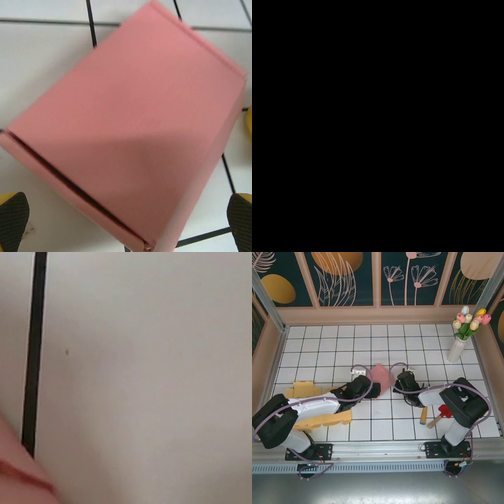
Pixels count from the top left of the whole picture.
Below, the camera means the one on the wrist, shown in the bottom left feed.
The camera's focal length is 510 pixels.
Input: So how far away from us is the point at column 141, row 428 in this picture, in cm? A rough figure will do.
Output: Depth: 11 cm.
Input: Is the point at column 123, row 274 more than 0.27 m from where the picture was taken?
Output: Nope
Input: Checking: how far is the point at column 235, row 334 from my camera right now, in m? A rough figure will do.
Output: The point at column 235, row 334 sits about 0.11 m away.
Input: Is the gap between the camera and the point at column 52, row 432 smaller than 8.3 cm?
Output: Nope
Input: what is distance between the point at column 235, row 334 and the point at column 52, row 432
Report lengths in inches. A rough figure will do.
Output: They're about 2 in apart.
